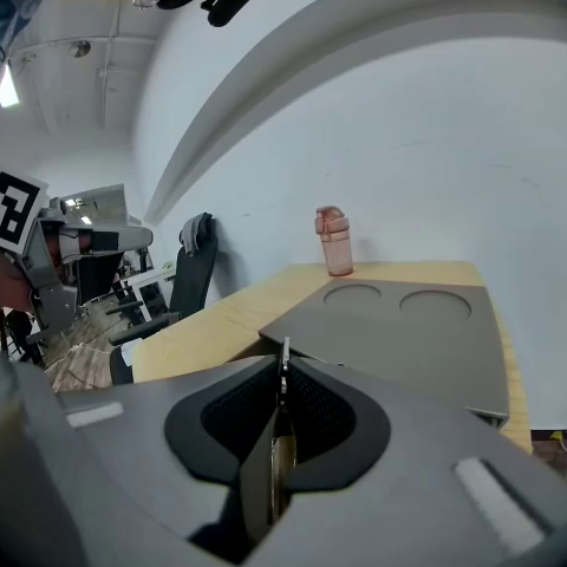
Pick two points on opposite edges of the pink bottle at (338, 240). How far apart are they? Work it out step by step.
Physical size ≈ 7.8 cm
Edge pixels: (320, 242), (350, 240)
Apparent size = √((350 - 320)² + (242 - 240)²) = 30 px
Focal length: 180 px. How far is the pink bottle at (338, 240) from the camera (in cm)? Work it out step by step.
Depth = focal length × physical size / apparent size = 180 × 7.8 / 30 = 46.8 cm
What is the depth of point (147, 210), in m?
1.814
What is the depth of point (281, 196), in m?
0.674
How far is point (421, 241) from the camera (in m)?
0.418
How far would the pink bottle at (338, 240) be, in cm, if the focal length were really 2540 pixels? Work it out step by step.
Depth = focal length × physical size / apparent size = 2540 × 7.8 / 30 = 660.4 cm
